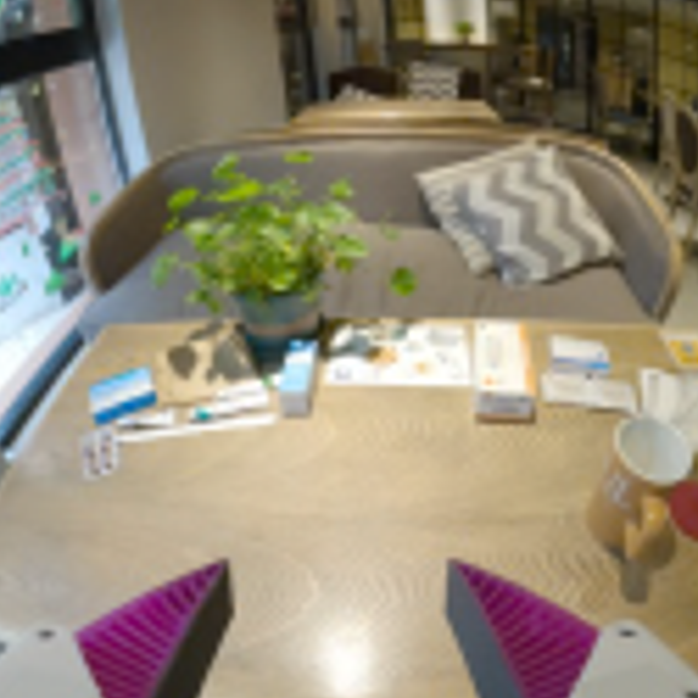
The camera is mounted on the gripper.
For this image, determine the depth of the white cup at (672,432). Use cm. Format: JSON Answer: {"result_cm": 41.5}
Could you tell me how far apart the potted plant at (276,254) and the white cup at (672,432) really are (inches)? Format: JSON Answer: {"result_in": 20.9}
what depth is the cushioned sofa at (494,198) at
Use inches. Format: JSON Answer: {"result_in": 53.1}
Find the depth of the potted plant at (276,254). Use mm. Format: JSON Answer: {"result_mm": 644}
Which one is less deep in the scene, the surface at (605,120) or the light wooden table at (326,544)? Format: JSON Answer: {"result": "light wooden table at (326,544)"}
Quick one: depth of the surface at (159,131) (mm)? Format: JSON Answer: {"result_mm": 1828}
